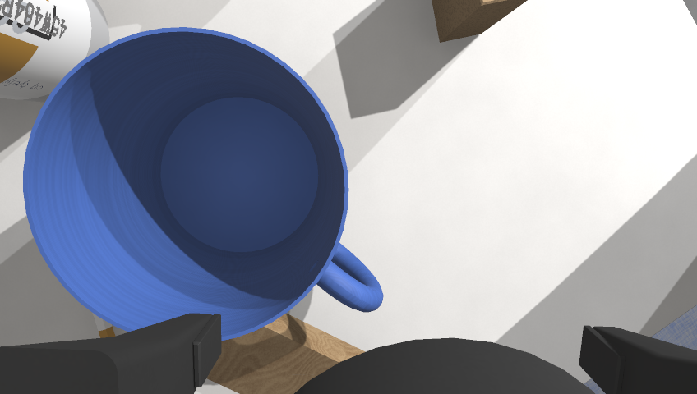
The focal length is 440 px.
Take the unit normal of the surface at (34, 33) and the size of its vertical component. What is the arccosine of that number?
88°
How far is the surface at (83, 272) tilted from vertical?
1°
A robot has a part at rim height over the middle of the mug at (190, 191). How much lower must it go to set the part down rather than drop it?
93 mm
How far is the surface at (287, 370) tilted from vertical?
61°
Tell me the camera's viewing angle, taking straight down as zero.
7°
